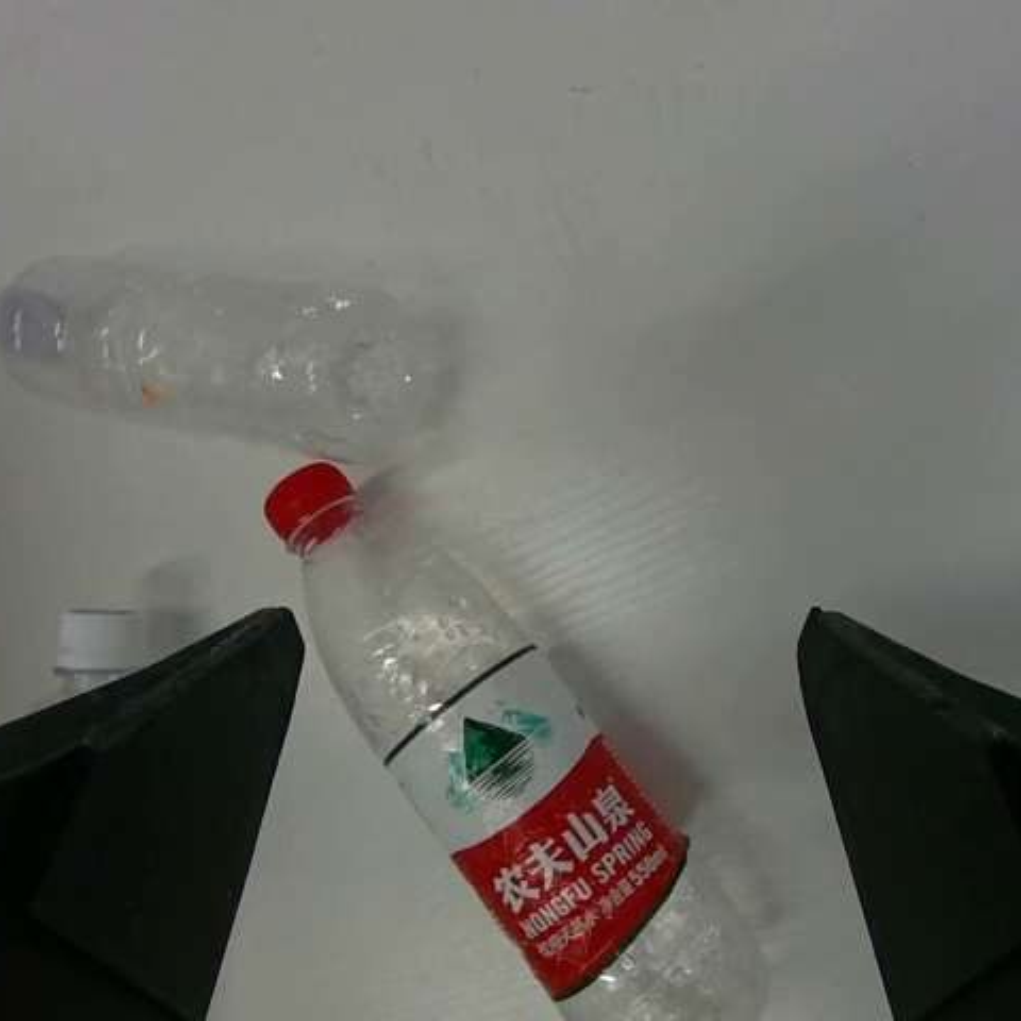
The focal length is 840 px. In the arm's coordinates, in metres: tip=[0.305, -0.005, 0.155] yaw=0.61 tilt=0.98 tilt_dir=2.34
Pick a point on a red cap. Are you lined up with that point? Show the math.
Red cap: pixel (317, 494)
Spot straight below the gripper: (651, 608)
Offset right in the image ≈ -0.113 m
Offset up in the image ≈ 0.041 m
Image right, in the arm's axes = (cos(yaw), sin(yaw)) = (cos(0.61), sin(0.61)) = (0.820, 0.573)
Image up, in the arm's axes = (-sin(yaw), cos(yaw)) = (-0.573, 0.820)
Move = offset right * image right + offset up * image up = -0.113 * (0.820, 0.573) + 0.041 * (-0.573, 0.820) = (-0.116, -0.031) m
New position = tip + move = (0.305, -0.005) + (-0.116, -0.031) = (0.189, -0.036) m
Length of the move = sqrt((-0.116)^2 + (-0.031)^2) = 0.120 m
Lined up (within 0.02 m)? 0.120 >= 0.02, so no
